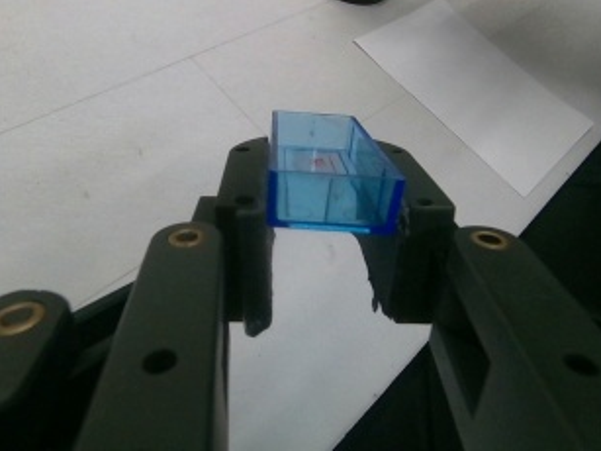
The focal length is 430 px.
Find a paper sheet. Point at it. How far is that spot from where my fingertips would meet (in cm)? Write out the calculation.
Where the fingertips would meet: at (304, 197), depth ≈ 10.8 cm
Paper sheet: at (515, 122), depth ≈ 28.7 cm
Ahead = object depth - fingertip depth = 28.7 - 10.8 = 17.9 cm
Right of the fingertips ≈ 15.1 cm
Down from the fingertips ≈ -5.9 cm
Straight-line distance = √(ahead² + right² + down²) = √(17.9² + 15.1² + (-5.9)²) = 24.2 cm
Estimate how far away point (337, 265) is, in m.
0.20
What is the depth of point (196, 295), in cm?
6.6
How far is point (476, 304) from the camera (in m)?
0.07
